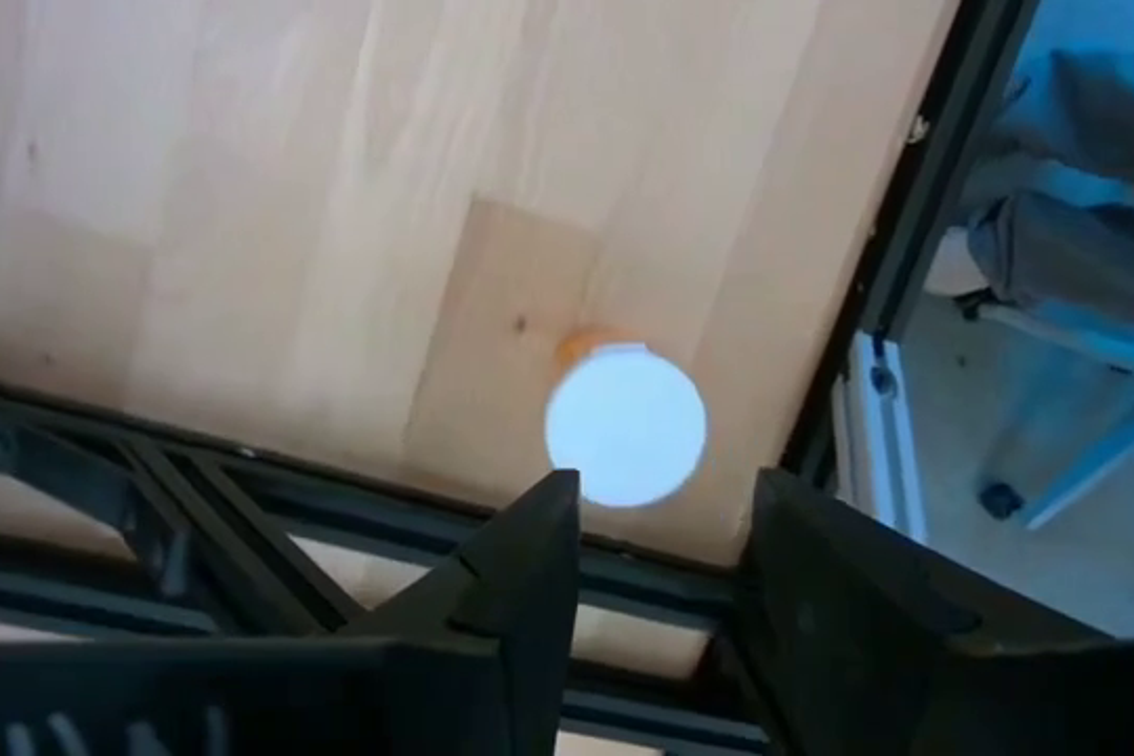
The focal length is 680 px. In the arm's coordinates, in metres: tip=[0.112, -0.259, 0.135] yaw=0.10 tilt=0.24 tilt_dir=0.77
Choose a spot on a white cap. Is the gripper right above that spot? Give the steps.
White cap: pixel (624, 429)
Where the gripper would land: (582, 394)
Gap right in the picture ~ 0.011 m
Gap up in the picture ~ -0.010 m
Picture right, in the arm's axes = (cos(yaw), sin(yaw)) = (cos(0.10), sin(0.10)) = (0.995, 0.100)
Picture up, in the arm's axes = (-sin(yaw), cos(yaw)) = (-0.100, 0.995)
Move = gap right * picture right + gap up * picture up = 0.011 * (0.995, 0.100) + (-0.010) * (-0.100, 0.995) = (0.012, -0.009) m
New position = tip + move = (0.112, -0.259) + (0.012, -0.009) = (0.124, -0.268) m
Distance to move = sqrt(0.012**2 + (-0.009)**2) = 0.015 m
Lined up (within 0.02 m)? 0.015 < 0.02, so yes
